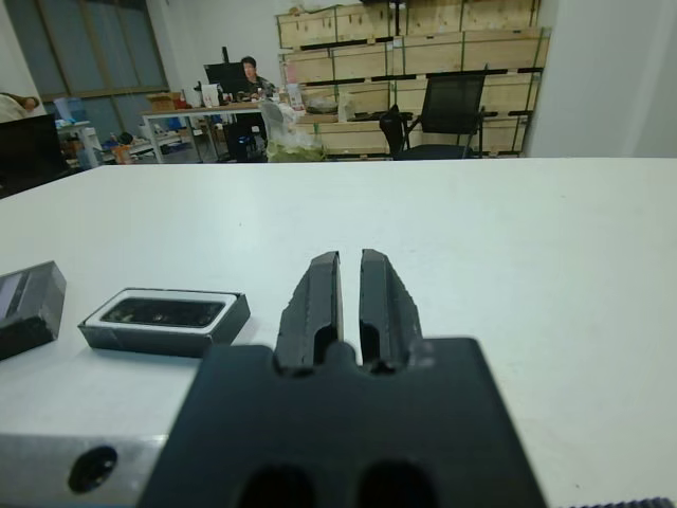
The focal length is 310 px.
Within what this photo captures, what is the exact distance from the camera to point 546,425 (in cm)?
16.9

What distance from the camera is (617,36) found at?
1720mm

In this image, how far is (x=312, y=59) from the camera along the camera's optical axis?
2.608 m

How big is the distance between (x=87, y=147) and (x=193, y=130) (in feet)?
3.633

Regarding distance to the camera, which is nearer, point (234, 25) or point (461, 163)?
point (461, 163)

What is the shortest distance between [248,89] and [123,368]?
14.051 feet

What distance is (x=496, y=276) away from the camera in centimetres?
28.6

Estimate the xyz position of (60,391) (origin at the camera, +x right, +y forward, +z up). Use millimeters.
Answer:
(-195, 208, -81)

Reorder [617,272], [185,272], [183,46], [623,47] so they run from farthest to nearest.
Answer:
[183,46] → [623,47] → [185,272] → [617,272]

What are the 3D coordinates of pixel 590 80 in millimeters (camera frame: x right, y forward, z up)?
(1491, 1901, 1178)

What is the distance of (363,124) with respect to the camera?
2.519m

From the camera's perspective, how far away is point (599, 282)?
0.271 metres

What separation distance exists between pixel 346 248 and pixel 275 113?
8.693 ft

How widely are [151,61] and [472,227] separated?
5843 mm

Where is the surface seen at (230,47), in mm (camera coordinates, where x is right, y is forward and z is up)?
(-1493, 3897, 2806)

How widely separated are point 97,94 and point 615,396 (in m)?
5.456

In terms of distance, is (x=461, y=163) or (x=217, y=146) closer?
(x=461, y=163)

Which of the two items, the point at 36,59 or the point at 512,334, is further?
the point at 36,59

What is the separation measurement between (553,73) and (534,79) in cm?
12.6

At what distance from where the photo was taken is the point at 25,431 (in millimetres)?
182

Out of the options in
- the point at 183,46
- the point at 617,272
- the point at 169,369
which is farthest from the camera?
the point at 183,46

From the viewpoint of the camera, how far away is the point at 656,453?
151 mm

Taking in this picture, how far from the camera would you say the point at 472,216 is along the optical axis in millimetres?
402
